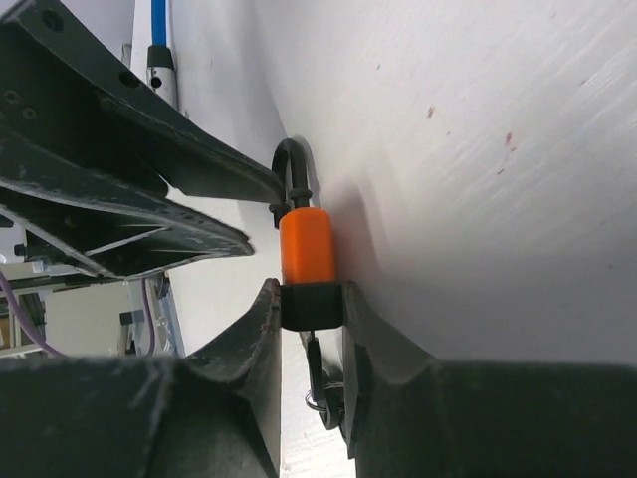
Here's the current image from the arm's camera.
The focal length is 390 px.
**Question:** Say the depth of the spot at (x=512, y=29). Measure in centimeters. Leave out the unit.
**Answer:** 9.2

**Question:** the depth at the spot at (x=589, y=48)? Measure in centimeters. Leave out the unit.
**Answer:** 7.9

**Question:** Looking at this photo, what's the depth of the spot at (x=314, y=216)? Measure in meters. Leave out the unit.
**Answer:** 0.138

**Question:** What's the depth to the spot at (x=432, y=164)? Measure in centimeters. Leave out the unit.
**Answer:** 11.6

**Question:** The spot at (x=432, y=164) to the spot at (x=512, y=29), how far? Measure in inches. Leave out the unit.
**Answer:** 1.5

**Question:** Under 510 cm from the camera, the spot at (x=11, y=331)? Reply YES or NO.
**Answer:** YES

